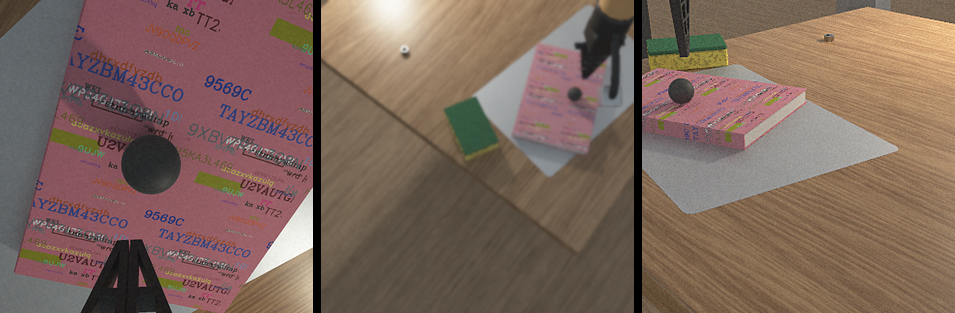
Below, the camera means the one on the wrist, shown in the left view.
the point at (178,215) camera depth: 204 millimeters
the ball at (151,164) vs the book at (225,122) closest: the ball
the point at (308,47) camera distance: 161 millimeters
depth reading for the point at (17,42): 166 millimeters
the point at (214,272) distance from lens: 230 millimeters
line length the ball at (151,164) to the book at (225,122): 50 millimeters
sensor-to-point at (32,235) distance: 202 millimeters
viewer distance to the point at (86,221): 200 millimeters
